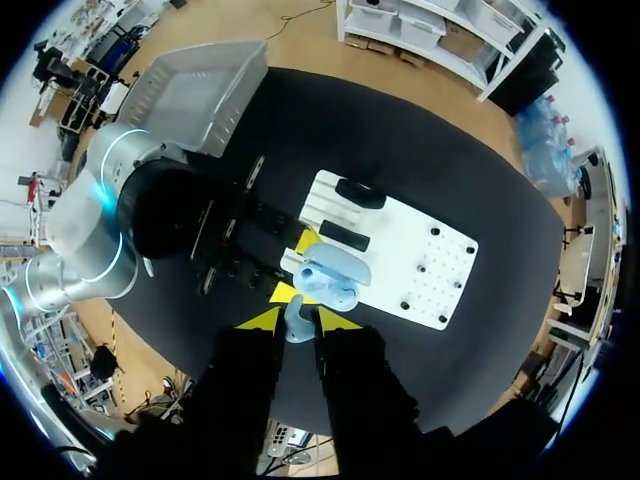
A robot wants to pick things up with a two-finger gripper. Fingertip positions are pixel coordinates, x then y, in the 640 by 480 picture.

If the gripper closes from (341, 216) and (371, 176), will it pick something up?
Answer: Yes

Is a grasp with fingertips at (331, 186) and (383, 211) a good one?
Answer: Yes

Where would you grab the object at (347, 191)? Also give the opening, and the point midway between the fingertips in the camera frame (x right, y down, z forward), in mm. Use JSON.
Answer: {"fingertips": [[352, 212], [364, 181]], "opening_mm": 49, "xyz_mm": [72, -51, 287]}

